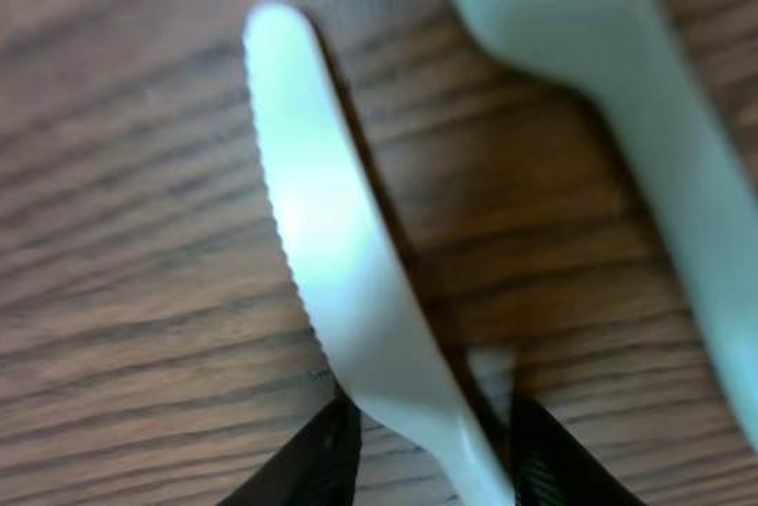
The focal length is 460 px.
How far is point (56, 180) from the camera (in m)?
0.076
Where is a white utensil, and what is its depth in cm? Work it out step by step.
Position in the image: (386, 363)
Endpoints: (301, 291), (393, 251)
Span in pixels = √((393 − 301)² + (291 − 251)²) = 100 px
Real span ≈ 1.8 cm
Distance = focal length × real span ÷ span in pixels = 460 × 1.8 ÷ 100 = 8.3 cm
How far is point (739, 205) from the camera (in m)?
0.076
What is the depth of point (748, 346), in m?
0.086
